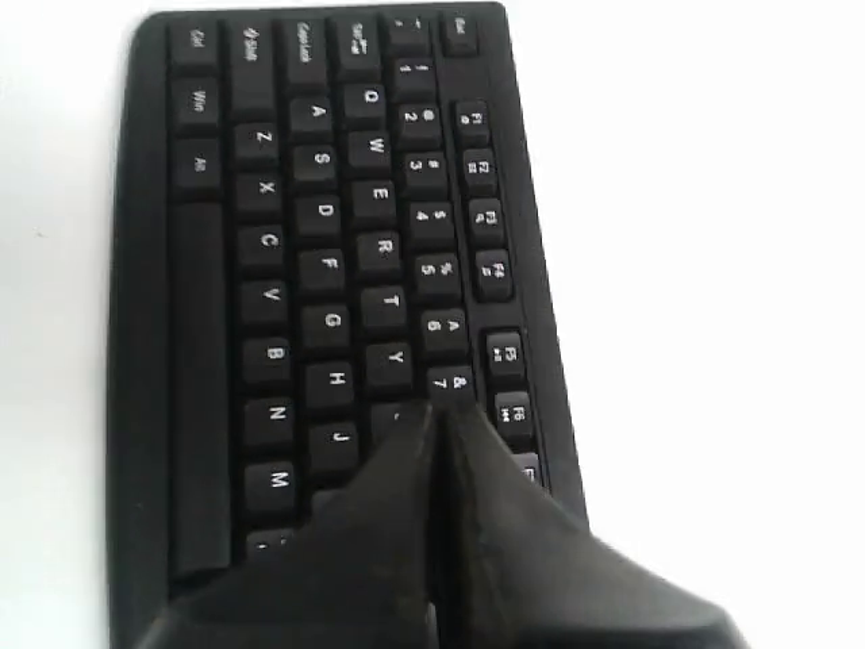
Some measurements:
What advance is still needed to bring the fingertips level with the key seen at <334, 446>? Report lengths in centimeters.
7.4

What advance is still needed to bring the fingertips level with the keyboard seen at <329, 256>? Report lengths in centimeters.
11.1

hand lined up w/ the key seen at <334, 446> to within 2.4 centimeters?
no

what's the in-plane offset to the keyboard from the tool tip's line
Report lengths in centimeters. Use signs: + is right and up.
[-3.4, 0.9]

